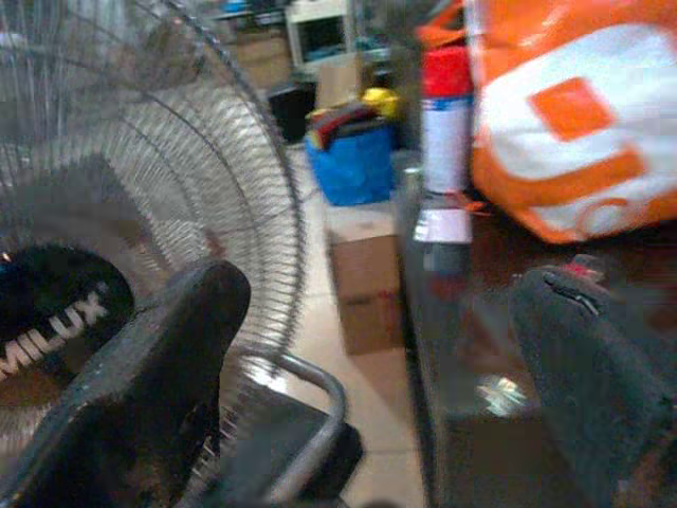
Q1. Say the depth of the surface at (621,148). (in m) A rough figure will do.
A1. Its depth is about 0.41 meters.

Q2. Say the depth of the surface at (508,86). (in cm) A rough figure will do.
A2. 43 centimeters, roughly.

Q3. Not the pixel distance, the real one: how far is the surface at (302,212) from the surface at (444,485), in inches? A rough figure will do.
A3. Just about 11 inches.

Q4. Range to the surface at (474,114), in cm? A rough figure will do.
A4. Approximately 52 centimeters.

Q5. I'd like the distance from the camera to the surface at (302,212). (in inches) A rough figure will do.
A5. 15 inches or so.

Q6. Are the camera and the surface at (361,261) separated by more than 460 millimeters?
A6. yep

